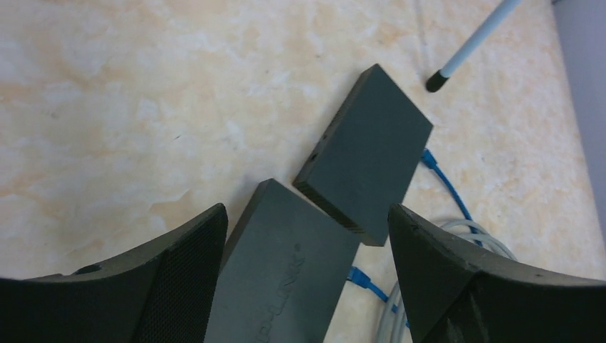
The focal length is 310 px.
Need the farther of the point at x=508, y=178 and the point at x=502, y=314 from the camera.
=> The point at x=508, y=178 is more distant.
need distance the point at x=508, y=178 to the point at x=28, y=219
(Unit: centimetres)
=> Close to 54.6 centimetres.
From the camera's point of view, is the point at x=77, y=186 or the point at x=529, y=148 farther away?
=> The point at x=529, y=148, it's more distant.
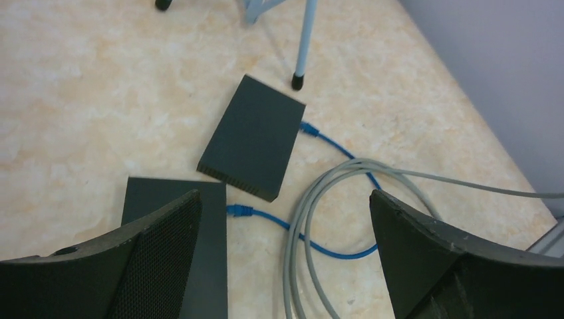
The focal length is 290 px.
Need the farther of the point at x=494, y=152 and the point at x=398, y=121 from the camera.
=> The point at x=494, y=152 is more distant.
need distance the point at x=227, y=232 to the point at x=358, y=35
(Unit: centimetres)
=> Close to 51.8 centimetres.
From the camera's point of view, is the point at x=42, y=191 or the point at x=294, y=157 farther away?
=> The point at x=294, y=157, it's more distant.
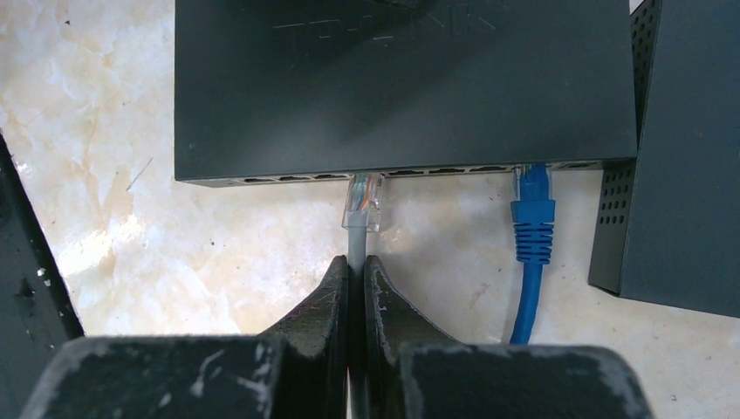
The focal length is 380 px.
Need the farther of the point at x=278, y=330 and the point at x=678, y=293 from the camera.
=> The point at x=678, y=293 is more distant.
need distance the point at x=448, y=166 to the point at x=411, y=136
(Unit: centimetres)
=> Close to 1.6 centimetres.
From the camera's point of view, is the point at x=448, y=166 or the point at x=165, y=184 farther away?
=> The point at x=165, y=184, it's more distant.
